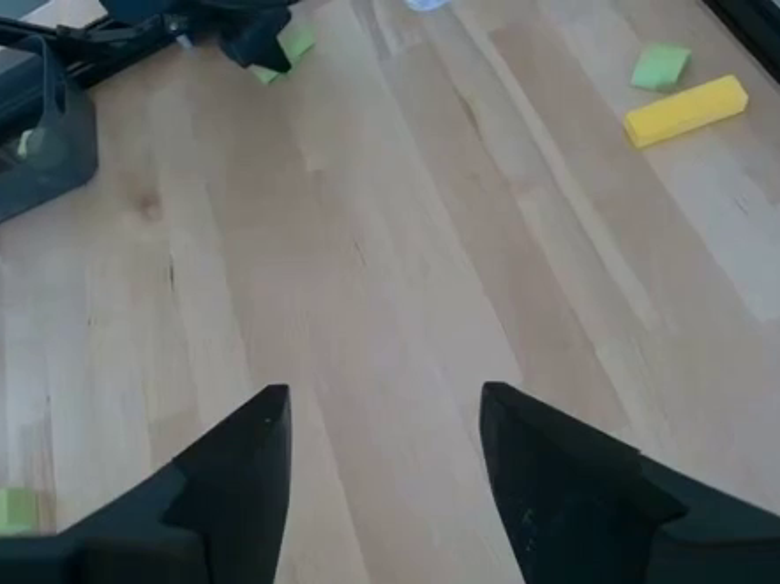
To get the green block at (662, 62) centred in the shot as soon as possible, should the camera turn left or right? right
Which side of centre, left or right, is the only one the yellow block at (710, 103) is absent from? left
